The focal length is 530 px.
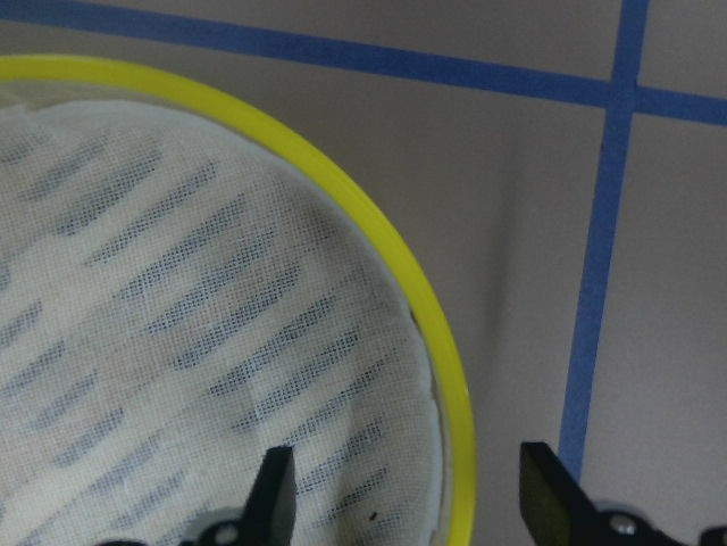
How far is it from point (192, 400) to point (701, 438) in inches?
7.37

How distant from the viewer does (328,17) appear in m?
0.185

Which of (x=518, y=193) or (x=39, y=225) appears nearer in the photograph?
(x=39, y=225)

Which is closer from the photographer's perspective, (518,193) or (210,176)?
(210,176)

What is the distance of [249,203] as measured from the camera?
17.0 centimetres

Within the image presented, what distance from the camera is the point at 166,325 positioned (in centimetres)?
17.1

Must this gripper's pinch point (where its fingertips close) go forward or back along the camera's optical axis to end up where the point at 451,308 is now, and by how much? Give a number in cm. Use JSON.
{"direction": "forward", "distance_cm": 3.3}

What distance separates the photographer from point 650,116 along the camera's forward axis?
0.625ft

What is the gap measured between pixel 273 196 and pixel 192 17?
2.87 inches

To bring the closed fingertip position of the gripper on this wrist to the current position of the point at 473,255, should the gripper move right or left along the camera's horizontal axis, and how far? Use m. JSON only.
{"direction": "right", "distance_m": 0.027}

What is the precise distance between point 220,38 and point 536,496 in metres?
0.176

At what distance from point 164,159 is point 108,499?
113 millimetres

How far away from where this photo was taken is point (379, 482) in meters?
0.174

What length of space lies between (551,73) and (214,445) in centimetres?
17.4

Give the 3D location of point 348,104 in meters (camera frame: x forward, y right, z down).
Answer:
(0.187, -0.008, -0.059)

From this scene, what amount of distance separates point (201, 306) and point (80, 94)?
72 millimetres

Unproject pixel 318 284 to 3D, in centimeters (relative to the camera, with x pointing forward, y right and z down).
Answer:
(17.2, -1.7, 0.5)

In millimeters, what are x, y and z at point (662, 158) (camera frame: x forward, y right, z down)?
(191, 107, -40)

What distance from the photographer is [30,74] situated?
0.141 meters

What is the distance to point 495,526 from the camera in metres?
0.198

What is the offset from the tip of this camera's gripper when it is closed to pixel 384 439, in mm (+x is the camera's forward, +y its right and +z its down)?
(14, -6, -4)

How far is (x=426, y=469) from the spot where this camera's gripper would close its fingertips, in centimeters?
1.6

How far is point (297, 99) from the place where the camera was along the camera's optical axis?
7.33 inches

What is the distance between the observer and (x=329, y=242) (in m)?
0.171
